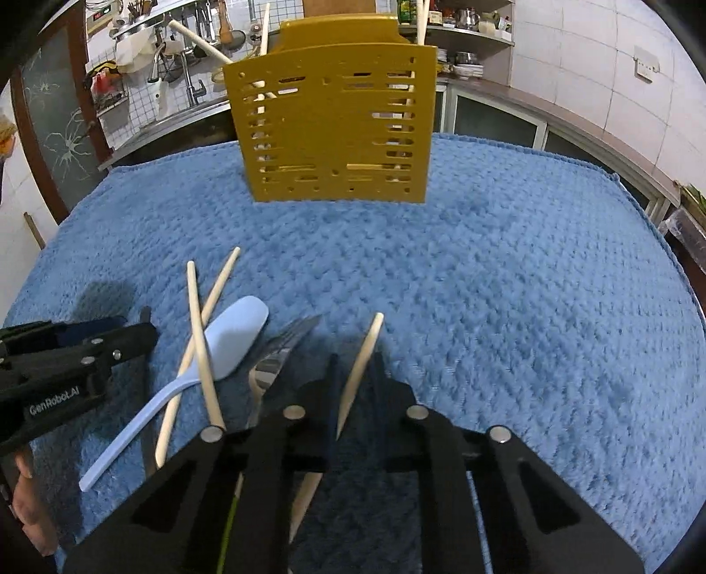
Compare the spot at x=201, y=383 with the spot at x=205, y=239: which one is closer to the camera?
the spot at x=201, y=383
The spot at x=205, y=239 is how far from the spot at x=143, y=349? (in centimetres)
10.5 cm
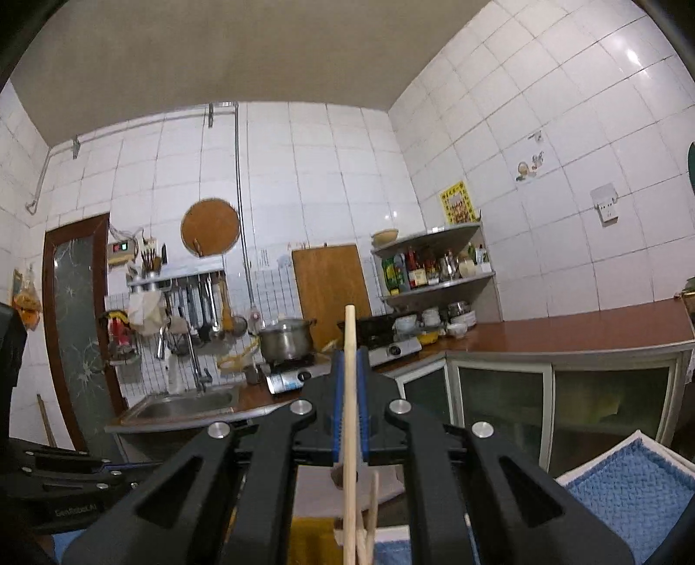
Compare the spot at x=154, y=122 with the spot at x=126, y=316: which one is closer to the camera?
the spot at x=126, y=316
The spot at x=554, y=167 is how far from the spot at x=394, y=364? (in centimetres)
129.1 cm
